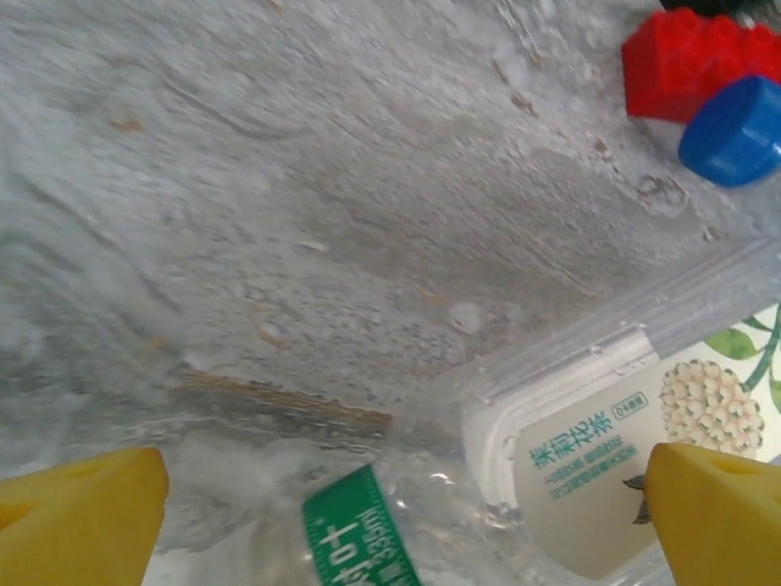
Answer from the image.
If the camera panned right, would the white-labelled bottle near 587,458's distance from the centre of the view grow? No.
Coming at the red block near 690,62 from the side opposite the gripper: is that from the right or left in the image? Right.
